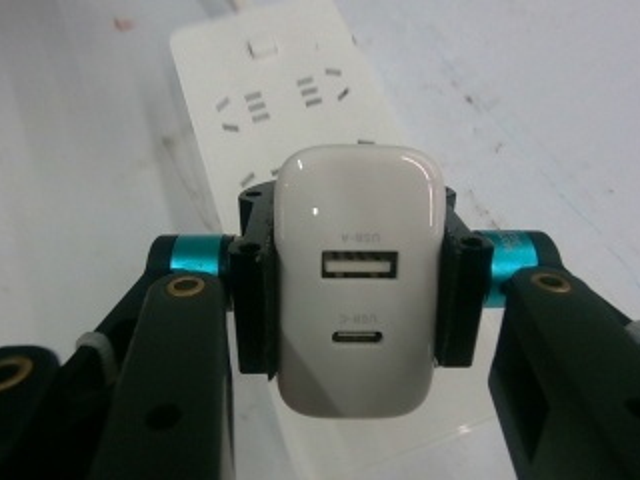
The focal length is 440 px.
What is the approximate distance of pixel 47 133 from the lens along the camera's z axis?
230 mm

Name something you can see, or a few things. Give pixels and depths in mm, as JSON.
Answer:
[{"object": "white USB charger", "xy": [359, 287], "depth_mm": 92}]

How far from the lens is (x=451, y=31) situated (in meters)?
0.26

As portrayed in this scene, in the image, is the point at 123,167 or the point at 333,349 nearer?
the point at 333,349

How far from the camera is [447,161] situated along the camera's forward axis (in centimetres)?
22.2

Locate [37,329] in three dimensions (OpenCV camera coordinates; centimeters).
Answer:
(-12.7, 4.0, 18.9)

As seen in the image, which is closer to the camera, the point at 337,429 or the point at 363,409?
the point at 363,409

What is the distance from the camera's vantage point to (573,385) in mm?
55

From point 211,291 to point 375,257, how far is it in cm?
3.5

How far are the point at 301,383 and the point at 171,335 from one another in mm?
42

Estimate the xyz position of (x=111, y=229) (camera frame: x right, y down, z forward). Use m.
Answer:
(-0.102, -0.005, 0.208)

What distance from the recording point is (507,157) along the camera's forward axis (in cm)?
22.2

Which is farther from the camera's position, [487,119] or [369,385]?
[487,119]

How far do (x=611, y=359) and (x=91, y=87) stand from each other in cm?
26.9

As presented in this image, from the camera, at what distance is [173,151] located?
224mm

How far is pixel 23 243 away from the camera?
8.08 inches

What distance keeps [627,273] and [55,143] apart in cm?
29.0

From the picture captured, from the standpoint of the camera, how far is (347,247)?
0.09m
